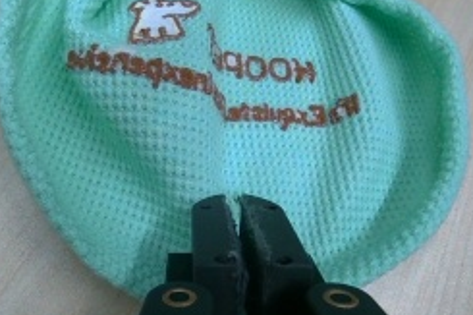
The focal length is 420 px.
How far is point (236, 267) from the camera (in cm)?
7.4
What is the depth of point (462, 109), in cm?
11.8
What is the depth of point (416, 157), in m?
0.114
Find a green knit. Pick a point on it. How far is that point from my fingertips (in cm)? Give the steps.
Where the fingertips would meet: at (232, 232), depth: about 11.4 cm
Green knit: at (222, 80), depth: about 11.2 cm
Forward = object depth - fingertip depth = 11.2 - 11.4 = -0.2 cm
Right of the fingertips: about -0.3 cm
Down from the fingertips: about -4.1 cm
Straight-line distance = sqrt(forward^2 + right^2 + down^2) = sqrt((-0.2)^2 + (-0.3)^2 + (-4.1)^2) = 4.1 cm
